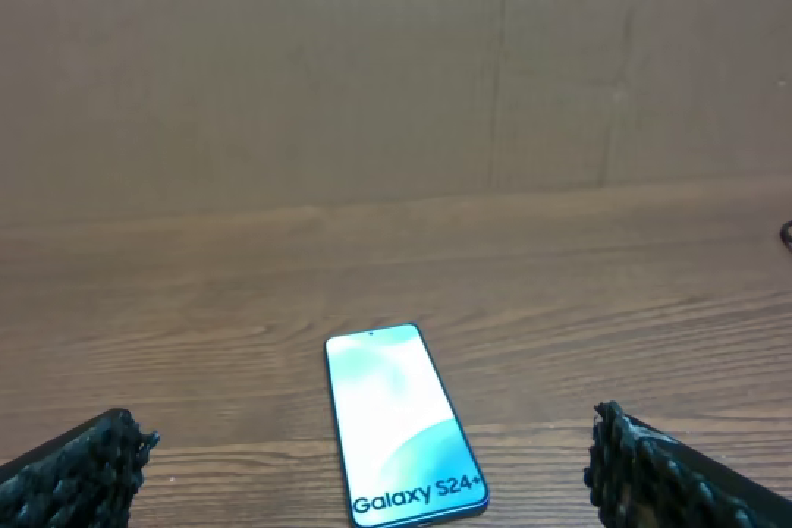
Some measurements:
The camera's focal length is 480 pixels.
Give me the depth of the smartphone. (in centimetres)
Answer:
Depth: 27.4cm.
